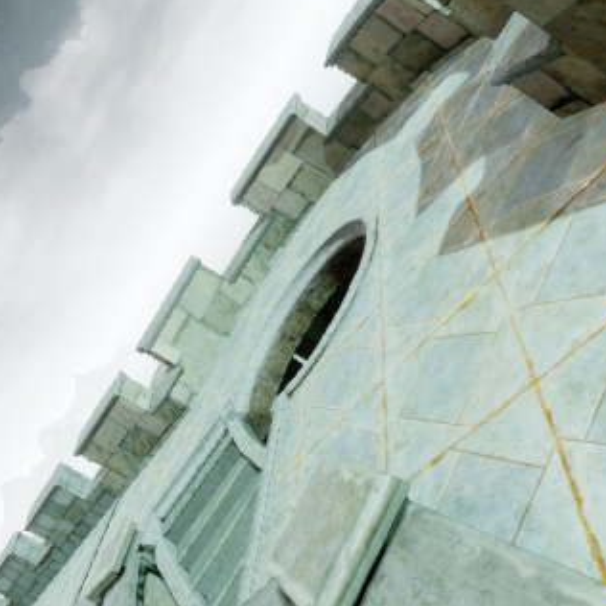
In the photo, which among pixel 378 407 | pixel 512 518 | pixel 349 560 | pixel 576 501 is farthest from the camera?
pixel 378 407

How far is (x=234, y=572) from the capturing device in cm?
838

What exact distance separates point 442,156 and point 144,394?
796 centimetres

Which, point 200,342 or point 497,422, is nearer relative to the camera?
point 497,422

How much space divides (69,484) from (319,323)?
704 centimetres

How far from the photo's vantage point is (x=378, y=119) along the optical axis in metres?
11.1

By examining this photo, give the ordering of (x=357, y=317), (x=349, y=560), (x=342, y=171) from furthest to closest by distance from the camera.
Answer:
(x=342, y=171), (x=357, y=317), (x=349, y=560)

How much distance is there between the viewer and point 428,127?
831cm

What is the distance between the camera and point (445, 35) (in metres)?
8.83

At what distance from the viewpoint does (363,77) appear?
34.2 ft

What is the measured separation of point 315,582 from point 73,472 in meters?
12.3

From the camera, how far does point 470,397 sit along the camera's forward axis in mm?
4017

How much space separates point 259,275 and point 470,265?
26.7 feet

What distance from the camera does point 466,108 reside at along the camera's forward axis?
24.1 feet

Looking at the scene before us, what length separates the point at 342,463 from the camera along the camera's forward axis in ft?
13.3

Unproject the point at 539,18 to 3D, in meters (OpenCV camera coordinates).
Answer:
(1.46, -1.82, 4.22)

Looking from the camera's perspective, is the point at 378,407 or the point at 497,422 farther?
the point at 378,407

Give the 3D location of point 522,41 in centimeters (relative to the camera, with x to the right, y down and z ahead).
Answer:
(152, -188, 472)

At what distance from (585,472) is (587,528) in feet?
0.86

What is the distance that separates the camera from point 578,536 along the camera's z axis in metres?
2.78

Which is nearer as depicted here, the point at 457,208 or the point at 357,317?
the point at 457,208

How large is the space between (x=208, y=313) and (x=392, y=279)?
689 centimetres

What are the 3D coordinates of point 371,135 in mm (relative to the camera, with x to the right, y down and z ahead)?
(1120, -3012, 11347)
